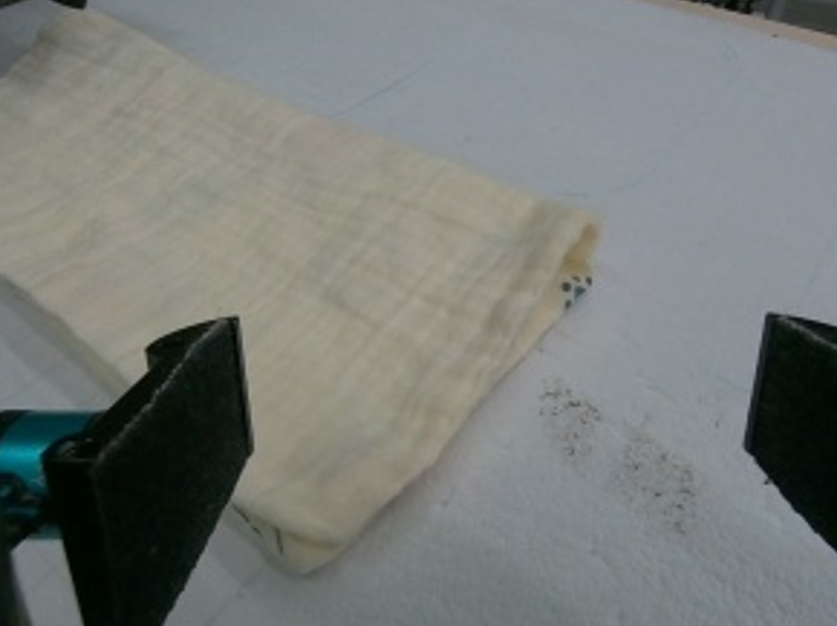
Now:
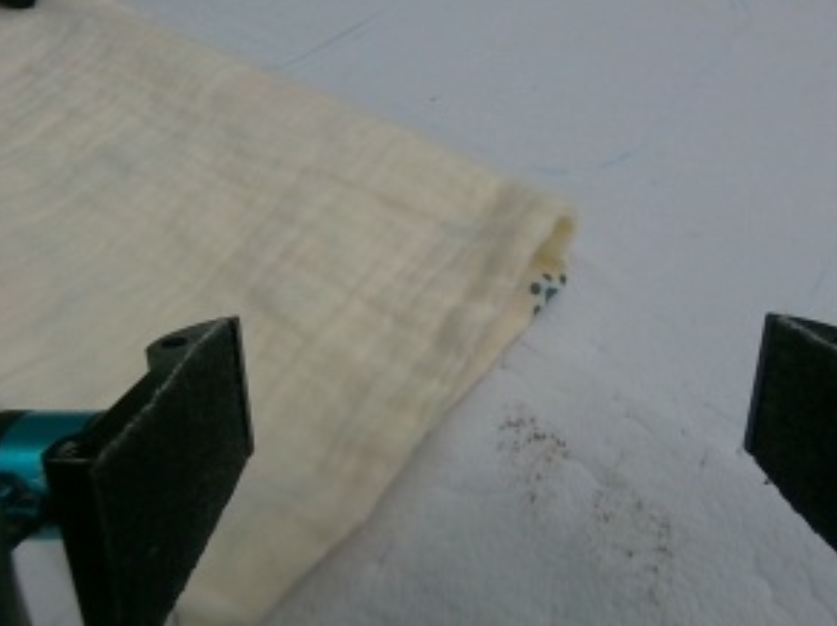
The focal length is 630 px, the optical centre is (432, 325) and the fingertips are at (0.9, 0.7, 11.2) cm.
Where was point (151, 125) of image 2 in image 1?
[232, 162]
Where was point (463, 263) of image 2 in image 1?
[505, 265]
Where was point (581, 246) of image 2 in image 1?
[604, 254]
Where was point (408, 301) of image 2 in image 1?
[460, 296]
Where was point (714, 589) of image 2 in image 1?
[732, 522]
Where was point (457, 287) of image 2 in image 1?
[501, 283]
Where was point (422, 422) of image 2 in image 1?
[477, 388]
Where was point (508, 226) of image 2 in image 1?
[543, 233]
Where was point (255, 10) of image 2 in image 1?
[314, 69]
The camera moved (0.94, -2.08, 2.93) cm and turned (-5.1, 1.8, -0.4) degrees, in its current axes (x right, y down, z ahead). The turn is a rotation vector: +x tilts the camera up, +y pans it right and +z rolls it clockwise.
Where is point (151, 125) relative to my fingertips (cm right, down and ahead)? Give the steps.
In image 1: (232, 162)
Lens distortion: small
Corrected for the turn = (232, 162) rotated by (5.1, -1.8, 0.4) degrees = (205, 97)
Shift in x = 205 - 151 = 54 px
Pixels from centre = 205 - 432 = -227 px
Depth = (focal length * move right - pixels from centre * move ahead) / shift = (630 * 0.94 - (-227) * 2.93) / 54 = (592.2 - (-665.11)) / 54 = 1257.31 / 54 = 23.3 cm
Right of the camera = (x - centre x) * depth / focal length = (151 - 432) * 23.3 / 630 = -10.4 cm
Down from the camera = (y - centre y) * depth / focal length = (125 - 325) * 23.3 / 630 = -7.4 cm
From the fingertips = (right, down, depth) - fingertips = (-10.4, -7.4, 23.3) - (0.9, 0.7, 11.2) = (-11.3, -8.1, 12.1) cm
Between the fingers? no
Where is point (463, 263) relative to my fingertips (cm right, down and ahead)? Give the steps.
In image 1: (505, 265)
Lens distortion: small
Corrected for the turn = (505, 265) rotated by (5.1, -1.8, 0.4) degrees = (486, 209)
Shift in y = 209 - 263 = -54 px
Pixels from centre = 209 - 325 = -116 px
Depth = (focal length * move down - pixels from centre * move ahead) / shift = (630 * (-2.08) - (-116) * 2.93) / (-54) = (-1310.4 - (-339.88)) / (-54) = -970.52 / (-54) = 18.0 cm
Right of the camera = (x - centre x) * depth / focal length = (463 - 432) * 18.0 / 630 = 0.9 cm
Down from the camera = (y - centre y) * depth / focal length = (263 - 325) * 18.0 / 630 = -1.8 cm
From the fingertips = (right, down, depth) - fingertips = (0.9, -1.8, 18.0) - (0.9, 0.7, 11.2) = (0.0, -2.5, 6.8) cm
Between the fingers? no
